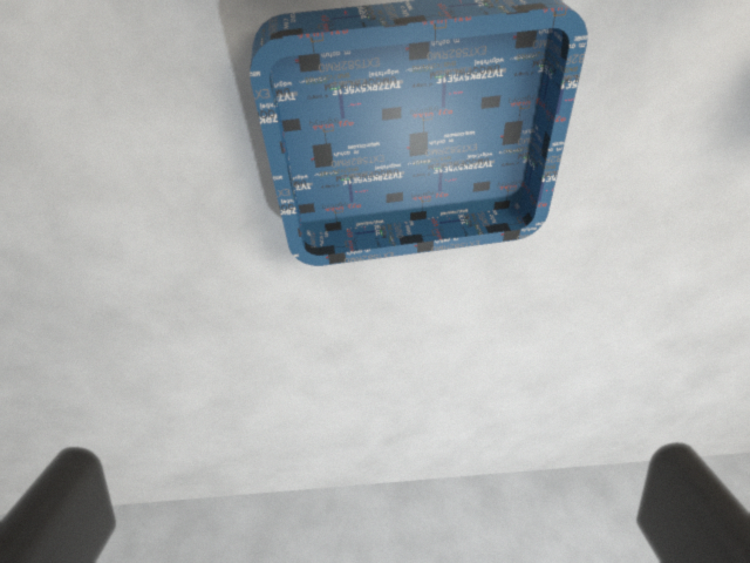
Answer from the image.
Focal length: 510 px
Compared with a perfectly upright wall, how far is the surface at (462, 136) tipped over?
90 deg
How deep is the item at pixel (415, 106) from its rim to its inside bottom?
0.023m
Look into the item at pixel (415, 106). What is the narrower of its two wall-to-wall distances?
0.124m
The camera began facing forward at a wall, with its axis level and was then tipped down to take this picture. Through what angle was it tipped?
45 deg
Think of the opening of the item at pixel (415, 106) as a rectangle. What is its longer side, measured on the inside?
0.149m
